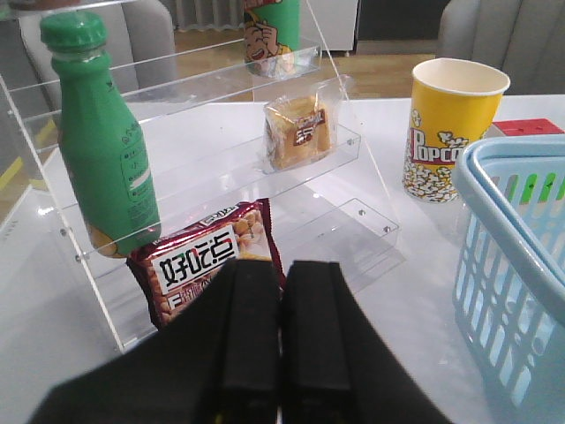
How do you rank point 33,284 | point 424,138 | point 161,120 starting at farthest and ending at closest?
point 161,120
point 424,138
point 33,284

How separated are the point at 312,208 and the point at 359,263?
0.12m

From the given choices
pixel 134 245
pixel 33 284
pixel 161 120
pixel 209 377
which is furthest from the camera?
pixel 161 120

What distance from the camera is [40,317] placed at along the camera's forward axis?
47.4cm

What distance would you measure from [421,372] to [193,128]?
58.7 cm

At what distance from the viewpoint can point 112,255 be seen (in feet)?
1.31

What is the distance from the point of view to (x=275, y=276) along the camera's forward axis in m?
0.11

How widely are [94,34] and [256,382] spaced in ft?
0.98

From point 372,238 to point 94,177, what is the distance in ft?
1.18

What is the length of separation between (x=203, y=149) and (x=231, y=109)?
162mm

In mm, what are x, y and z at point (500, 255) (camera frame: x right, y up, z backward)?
(178, -52, -357)

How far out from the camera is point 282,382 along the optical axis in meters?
0.08

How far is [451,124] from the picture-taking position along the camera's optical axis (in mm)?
550

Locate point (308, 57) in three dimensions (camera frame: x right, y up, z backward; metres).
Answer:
(0.031, 0.162, -0.524)

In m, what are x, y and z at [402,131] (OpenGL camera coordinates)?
(0.224, 0.115, -0.816)

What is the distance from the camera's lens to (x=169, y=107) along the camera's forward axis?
43.4cm

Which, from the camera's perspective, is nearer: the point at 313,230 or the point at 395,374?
the point at 395,374

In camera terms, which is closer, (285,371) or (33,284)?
(285,371)

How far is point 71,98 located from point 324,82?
28.3 centimetres

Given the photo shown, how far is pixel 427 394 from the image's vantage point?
405mm

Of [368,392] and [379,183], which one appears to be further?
[379,183]

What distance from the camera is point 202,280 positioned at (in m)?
0.40

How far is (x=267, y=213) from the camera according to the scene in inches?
17.26
